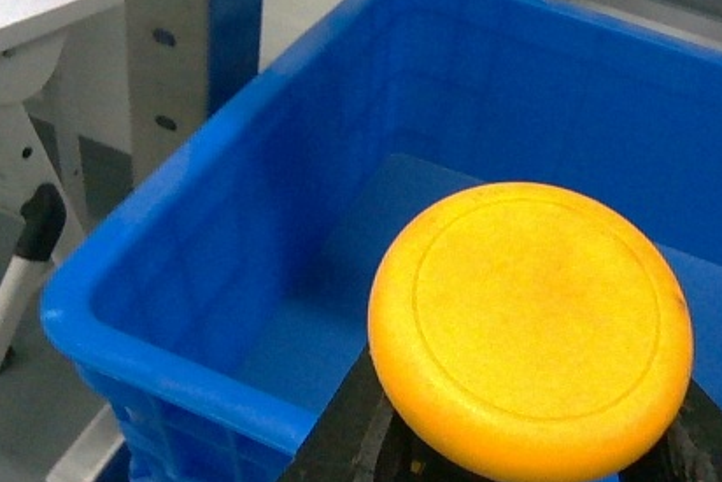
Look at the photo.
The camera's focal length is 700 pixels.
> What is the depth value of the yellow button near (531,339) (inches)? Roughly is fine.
3 in
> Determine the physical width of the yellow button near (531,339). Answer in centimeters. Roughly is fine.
4 cm
